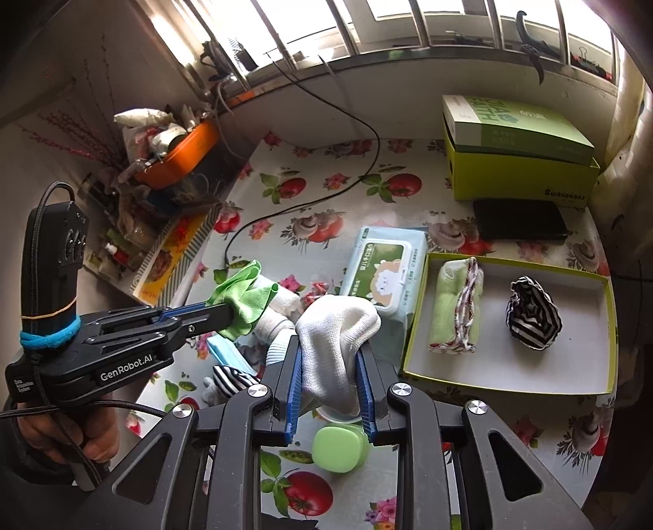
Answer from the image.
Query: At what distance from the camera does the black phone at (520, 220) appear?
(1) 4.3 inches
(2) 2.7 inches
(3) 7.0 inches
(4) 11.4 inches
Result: 4
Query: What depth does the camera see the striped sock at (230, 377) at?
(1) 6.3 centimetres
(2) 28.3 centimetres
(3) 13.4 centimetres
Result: 2
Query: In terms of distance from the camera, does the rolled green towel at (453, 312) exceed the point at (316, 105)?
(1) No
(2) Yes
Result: 1
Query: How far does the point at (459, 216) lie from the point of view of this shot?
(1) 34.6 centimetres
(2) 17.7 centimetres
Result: 1
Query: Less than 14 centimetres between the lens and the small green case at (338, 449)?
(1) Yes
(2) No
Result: 2
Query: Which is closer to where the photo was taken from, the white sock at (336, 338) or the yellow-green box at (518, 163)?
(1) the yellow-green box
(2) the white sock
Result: 2
